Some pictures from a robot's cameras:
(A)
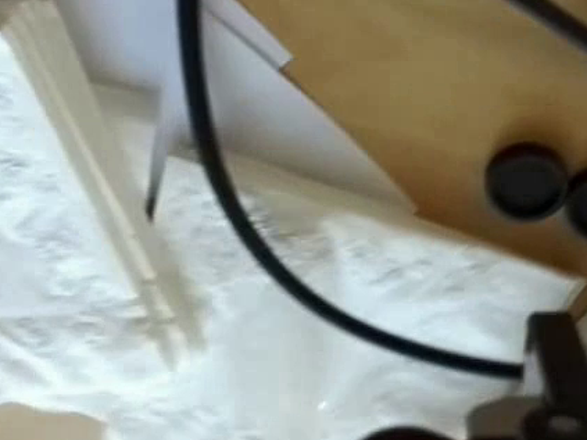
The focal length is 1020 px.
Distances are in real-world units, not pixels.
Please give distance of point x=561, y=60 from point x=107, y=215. 172 millimetres
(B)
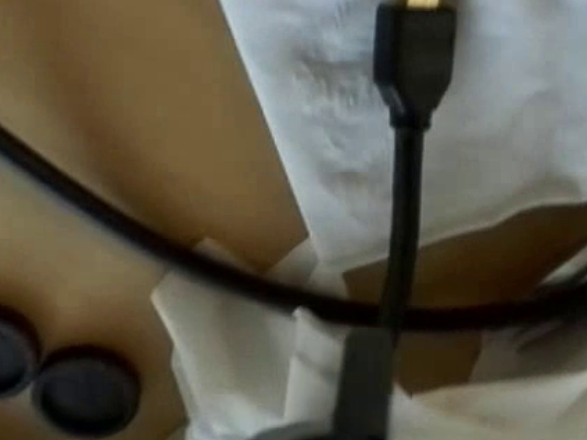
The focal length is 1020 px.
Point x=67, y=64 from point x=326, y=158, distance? 71 millimetres
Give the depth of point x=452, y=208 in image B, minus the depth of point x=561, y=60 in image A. -58 millimetres
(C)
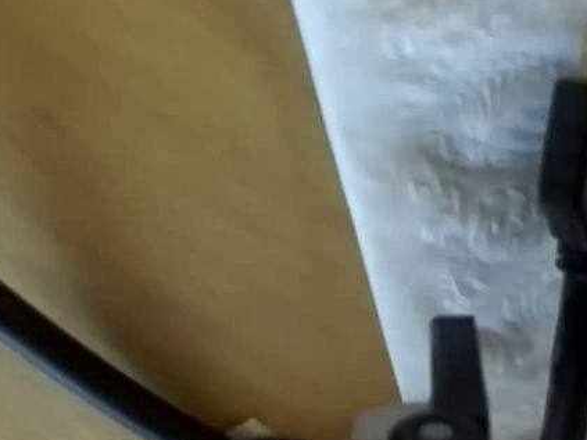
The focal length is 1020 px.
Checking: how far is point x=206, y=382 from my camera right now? 189 millimetres
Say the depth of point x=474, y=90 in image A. 357 millimetres
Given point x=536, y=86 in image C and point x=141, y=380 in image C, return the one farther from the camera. Point x=141, y=380 in image C
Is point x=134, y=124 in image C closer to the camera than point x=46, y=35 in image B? Yes
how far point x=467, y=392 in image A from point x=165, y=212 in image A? 152 millimetres
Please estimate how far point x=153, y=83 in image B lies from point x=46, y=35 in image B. 28 millimetres
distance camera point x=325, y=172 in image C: 172 millimetres
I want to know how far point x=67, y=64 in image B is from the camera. 270 millimetres
